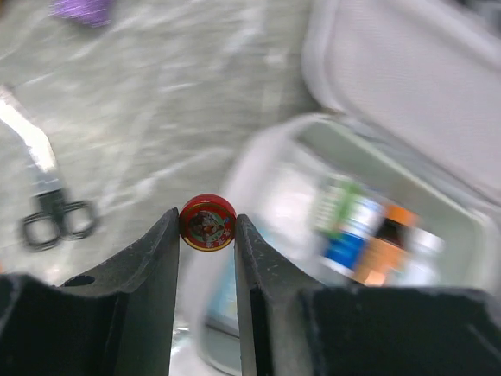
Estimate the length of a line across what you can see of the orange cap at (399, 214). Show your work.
Real size ≈ 3.1 cm
Edges: (386, 209), (415, 220)
Size in the image = √((415 − 386)² + (220 − 209)²) = 31 px
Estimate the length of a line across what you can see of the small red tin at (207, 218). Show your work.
Real size ≈ 2.6 cm
Edges: (207, 194), (207, 251)
Size in the image = 251 − 194 = 57 px
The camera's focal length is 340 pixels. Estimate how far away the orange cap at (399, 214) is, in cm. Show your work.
Distance = focal length × real size / size in the image = 340 × 3.1 / 31 = 34.0 cm
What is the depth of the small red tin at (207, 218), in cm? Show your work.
Distance = focal length × real size / size in the image = 340 × 2.6 / 57 = 15.5 cm
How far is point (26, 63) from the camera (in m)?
0.290
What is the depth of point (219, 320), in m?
0.322
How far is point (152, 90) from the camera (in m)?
0.320
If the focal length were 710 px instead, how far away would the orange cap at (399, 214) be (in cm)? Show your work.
Distance = focal length × real size / size in the image = 710 × 3.1 / 31 = 71.0 cm
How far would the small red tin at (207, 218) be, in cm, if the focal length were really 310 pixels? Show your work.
Distance = focal length × real size / size in the image = 310 × 2.6 / 57 = 14.1 cm
